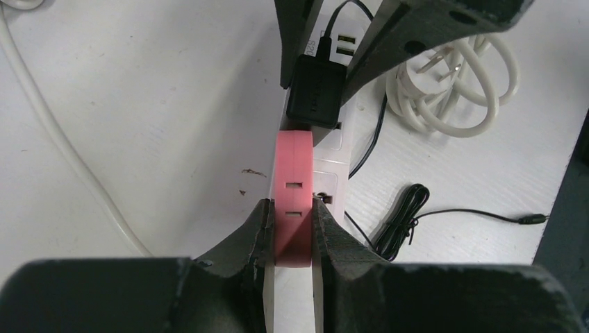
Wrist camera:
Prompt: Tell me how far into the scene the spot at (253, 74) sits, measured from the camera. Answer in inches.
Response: Looks like 9.0 in.

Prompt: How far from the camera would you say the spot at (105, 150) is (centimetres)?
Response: 20.5 cm, roughly.

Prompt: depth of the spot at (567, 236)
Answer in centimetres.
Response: I'd estimate 25.1 cm.

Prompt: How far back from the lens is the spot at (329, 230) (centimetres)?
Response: It's about 10.0 cm away.

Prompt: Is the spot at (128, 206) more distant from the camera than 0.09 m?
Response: Yes

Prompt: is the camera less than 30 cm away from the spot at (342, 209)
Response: Yes

